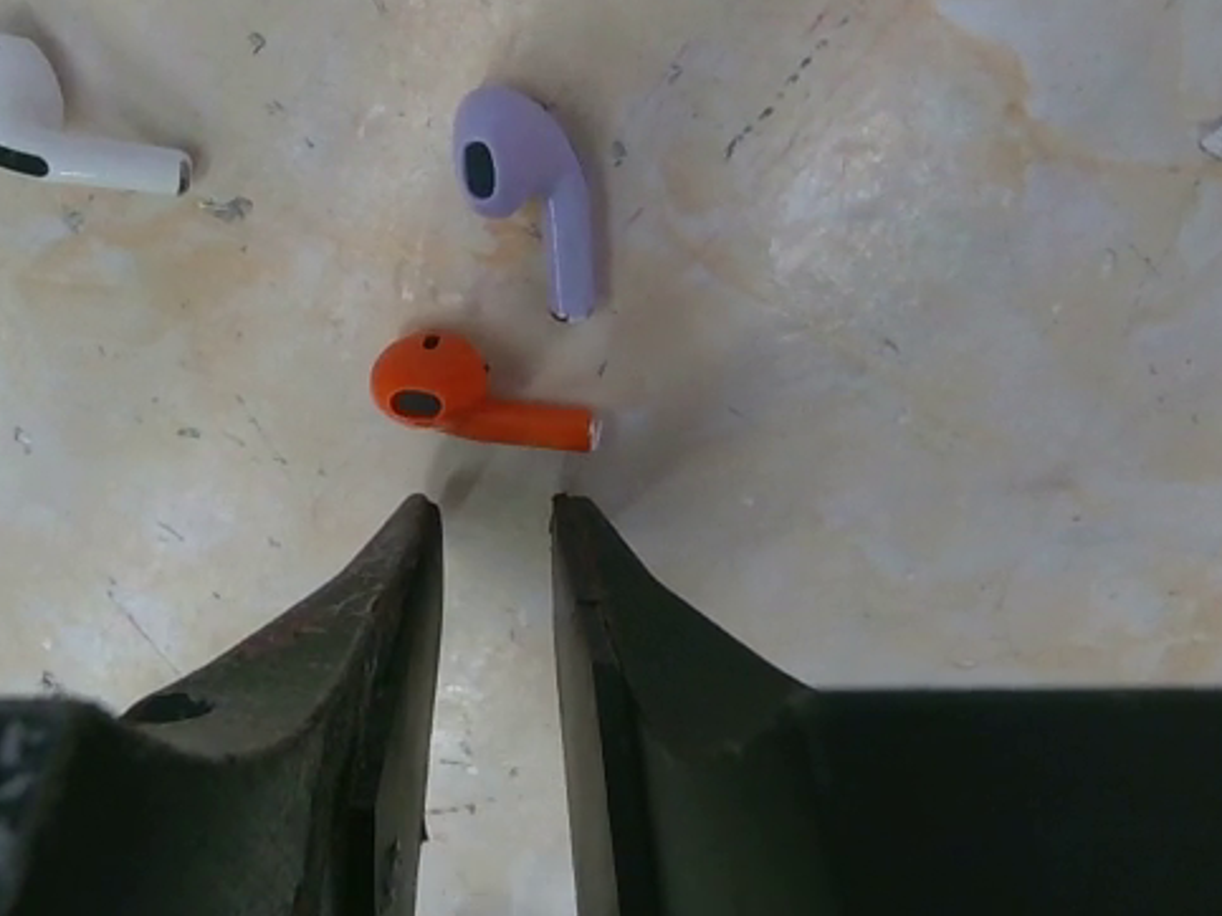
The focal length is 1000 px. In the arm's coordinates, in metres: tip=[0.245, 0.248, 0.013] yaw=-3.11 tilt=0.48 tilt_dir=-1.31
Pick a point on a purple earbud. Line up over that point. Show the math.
Purple earbud: at (512, 148)
Going straight down, the gripper lands at: (503, 504)
Offset right in the image ~ 0.003 m
Offset up in the image ~ 0.057 m
Image right, in the arm's axes = (cos(yaw), sin(yaw)) = (cos(-3.11), sin(-3.11)) = (-1.000, -0.032)
Image up, in the arm's axes = (-sin(yaw), cos(yaw)) = (0.032, -1.000)
Move = offset right * image right + offset up * image up = 0.003 * (-1.000, -0.032) + 0.057 * (0.032, -1.000) = (-0.001, -0.057) m
New position = tip + move = (0.245, 0.248) + (-0.001, -0.057) = (0.244, 0.191) m
Distance to move = sqrt((-0.001)**2 + (-0.057)**2) = 0.057 m
Already lined up (within 0.02 m)? 0.057 >= 0.02, so no
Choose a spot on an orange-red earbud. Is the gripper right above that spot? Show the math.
Orange-red earbud: at (428, 380)
Going straight down, the gripper lands at: (503, 504)
Offset right in the image ~ -0.009 m
Offset up in the image ~ 0.024 m
Image right, in the arm's axes = (cos(yaw), sin(yaw)) = (cos(-3.11), sin(-3.11)) = (-1.000, -0.032)
Image up, in the arm's axes = (-sin(yaw), cos(yaw)) = (0.032, -1.000)
Move = offset right * image right + offset up * image up = -0.009 * (-1.000, -0.032) + 0.024 * (0.032, -1.000) = (0.010, -0.024) m
New position = tip + move = (0.245, 0.248) + (0.010, -0.024) = (0.255, 0.224) m
Distance to move = sqrt(0.010**2 + (-0.024)**2) = 0.026 m
Lined up (within 0.02 m)? 0.026 >= 0.02, so no
